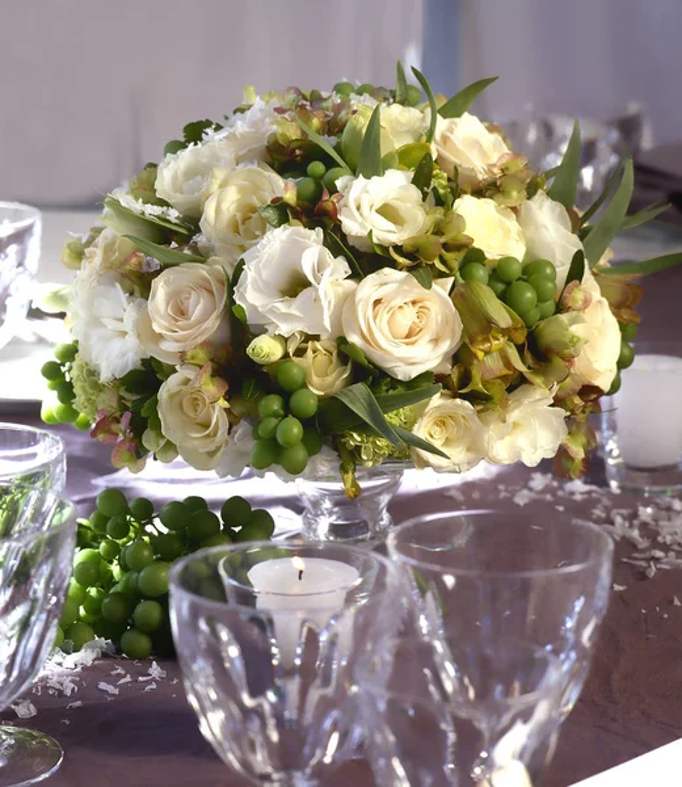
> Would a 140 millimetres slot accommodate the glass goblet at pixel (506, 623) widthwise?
yes
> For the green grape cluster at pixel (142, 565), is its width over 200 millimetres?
no
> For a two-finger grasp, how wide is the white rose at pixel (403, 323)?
57 millimetres
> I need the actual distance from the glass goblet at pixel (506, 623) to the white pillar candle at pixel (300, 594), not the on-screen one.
103 millimetres
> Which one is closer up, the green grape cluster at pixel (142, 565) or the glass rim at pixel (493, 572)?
the glass rim
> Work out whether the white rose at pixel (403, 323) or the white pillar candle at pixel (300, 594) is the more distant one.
the white rose
